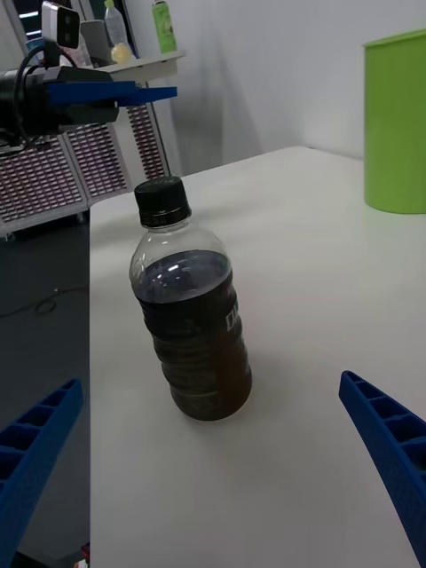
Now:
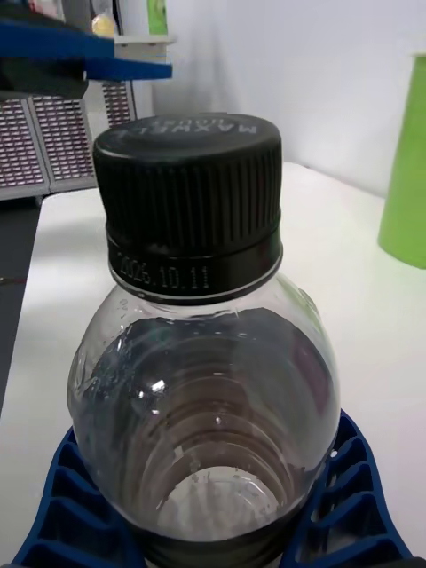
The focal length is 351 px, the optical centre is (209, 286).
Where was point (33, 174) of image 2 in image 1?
[72, 194]
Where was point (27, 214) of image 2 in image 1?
[71, 231]
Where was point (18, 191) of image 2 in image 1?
[61, 211]
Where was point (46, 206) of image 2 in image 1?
[95, 210]
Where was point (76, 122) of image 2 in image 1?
[105, 141]
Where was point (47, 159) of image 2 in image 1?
[83, 179]
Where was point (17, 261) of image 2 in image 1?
[68, 273]
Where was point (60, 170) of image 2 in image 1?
[95, 187]
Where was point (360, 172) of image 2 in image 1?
[355, 144]
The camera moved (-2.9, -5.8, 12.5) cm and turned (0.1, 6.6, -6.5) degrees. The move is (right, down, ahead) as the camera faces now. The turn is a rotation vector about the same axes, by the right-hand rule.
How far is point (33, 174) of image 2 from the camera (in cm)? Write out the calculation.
Match in image 1: (72, 194)
Lens distortion: small
Without the rotation = (72, 194) rotated by (-0.1, -6.6, 6.5) degrees = (35, 172)
Disparity in x = 35 - 33 = 2 px, too small to triangulate
Depth ≈ 293.0 cm
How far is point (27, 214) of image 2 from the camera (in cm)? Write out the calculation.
Match in image 1: (71, 231)
Lens distortion: small
Without the rotation = (71, 231) rotated by (-0.1, -6.6, 6.5) degrees = (30, 210)
Disparity in y = 210 - 214 = -4 px, too small to triangulate
Depth ≈ 298.4 cm
